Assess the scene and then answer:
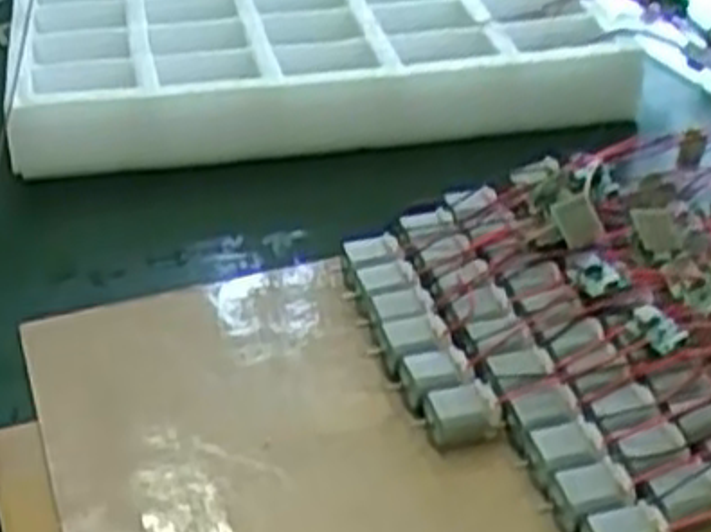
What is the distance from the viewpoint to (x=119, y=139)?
0.555 m

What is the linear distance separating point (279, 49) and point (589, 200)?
0.183 m

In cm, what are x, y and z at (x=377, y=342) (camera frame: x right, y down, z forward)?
(0.8, 2.9, 45.3)

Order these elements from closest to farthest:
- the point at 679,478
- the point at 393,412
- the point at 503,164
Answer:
the point at 679,478 < the point at 393,412 < the point at 503,164

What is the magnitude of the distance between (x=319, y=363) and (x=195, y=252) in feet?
0.371

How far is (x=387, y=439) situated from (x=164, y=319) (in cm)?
11.5

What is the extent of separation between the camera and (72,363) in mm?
458

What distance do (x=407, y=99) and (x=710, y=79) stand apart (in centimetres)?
17.9

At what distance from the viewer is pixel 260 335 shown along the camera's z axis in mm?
473

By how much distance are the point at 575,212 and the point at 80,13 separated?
304mm

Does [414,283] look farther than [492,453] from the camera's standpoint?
Yes

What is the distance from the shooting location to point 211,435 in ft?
1.411

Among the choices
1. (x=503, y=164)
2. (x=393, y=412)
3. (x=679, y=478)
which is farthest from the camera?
(x=503, y=164)

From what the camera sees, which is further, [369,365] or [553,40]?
[553,40]

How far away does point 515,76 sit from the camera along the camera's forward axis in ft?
1.858

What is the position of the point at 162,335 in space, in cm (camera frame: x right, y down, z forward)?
(-7.6, 2.7, 47.3)

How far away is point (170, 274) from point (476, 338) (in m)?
0.139

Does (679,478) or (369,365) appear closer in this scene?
(679,478)

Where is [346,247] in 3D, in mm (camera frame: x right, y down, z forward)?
(-4, -8, 489)

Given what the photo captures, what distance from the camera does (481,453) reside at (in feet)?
1.356

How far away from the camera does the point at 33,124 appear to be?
21.22 inches

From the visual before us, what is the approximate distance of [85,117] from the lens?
1.785ft

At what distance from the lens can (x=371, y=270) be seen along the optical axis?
0.477m
